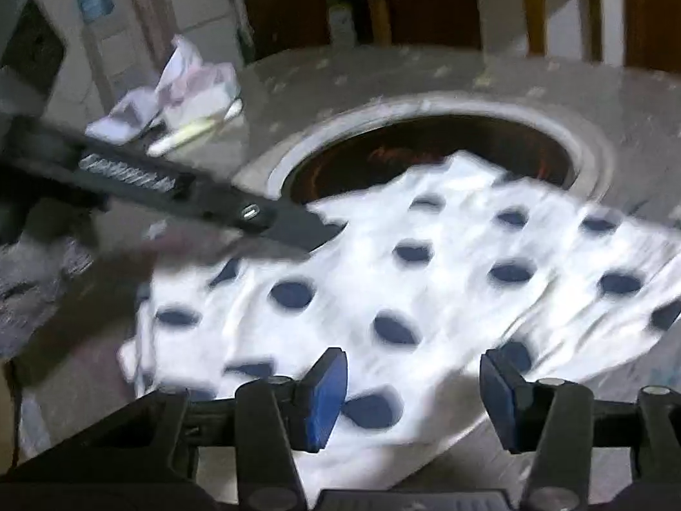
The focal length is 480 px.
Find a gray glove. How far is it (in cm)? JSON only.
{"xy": [2, 308], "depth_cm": 15.2}
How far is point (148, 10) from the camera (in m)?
2.84
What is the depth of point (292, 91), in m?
0.63
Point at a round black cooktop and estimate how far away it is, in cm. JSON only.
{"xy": [367, 159], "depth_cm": 41.4}
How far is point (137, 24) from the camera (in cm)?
291.6
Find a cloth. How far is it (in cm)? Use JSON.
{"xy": [453, 260], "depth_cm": 23.0}
